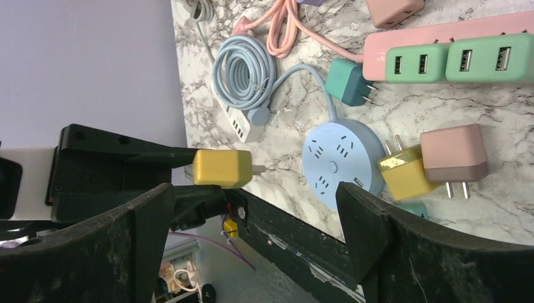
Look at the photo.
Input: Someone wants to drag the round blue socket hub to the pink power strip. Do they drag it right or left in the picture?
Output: Right
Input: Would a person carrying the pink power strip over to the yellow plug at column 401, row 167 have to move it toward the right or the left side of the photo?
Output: Left
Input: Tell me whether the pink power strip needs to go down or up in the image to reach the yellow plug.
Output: Down
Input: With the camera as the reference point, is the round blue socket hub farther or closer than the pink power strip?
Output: Farther
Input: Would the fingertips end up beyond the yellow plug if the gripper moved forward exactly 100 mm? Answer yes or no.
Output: Yes
